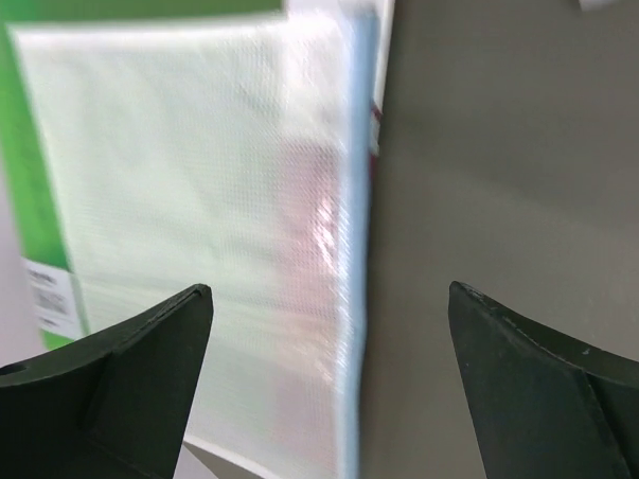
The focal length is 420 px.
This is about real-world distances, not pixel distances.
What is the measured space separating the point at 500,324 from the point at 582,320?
0.113m

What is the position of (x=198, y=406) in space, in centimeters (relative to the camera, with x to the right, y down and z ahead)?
(-9.7, 13.4, 33.2)

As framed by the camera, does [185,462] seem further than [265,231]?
Yes

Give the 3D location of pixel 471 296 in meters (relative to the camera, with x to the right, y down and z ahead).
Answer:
(0.047, 0.017, 0.127)

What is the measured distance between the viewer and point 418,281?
0.763ft

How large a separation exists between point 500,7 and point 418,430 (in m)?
0.239

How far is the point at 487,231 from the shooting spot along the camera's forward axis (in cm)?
20.0

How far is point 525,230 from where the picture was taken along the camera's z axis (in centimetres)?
19.0

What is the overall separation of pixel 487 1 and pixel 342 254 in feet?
0.434

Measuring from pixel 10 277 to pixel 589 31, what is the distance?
1.578 ft

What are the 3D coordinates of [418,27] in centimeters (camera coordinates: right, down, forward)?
(4.6, -10.0, 19.3)

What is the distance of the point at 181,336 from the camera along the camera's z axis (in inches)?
4.81

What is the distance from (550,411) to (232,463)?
0.330m

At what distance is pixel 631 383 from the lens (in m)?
0.062

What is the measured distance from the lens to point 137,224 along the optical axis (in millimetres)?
281

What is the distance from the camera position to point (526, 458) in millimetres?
88

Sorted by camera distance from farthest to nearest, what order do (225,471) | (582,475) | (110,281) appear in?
(225,471), (110,281), (582,475)

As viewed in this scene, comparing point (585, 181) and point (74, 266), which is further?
point (74, 266)

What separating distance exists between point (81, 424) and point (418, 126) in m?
0.185

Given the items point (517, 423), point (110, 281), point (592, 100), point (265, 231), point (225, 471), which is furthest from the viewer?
point (225, 471)

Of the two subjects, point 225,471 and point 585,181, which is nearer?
point 585,181

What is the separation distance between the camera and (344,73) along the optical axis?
0.190 metres

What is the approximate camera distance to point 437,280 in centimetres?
22.5
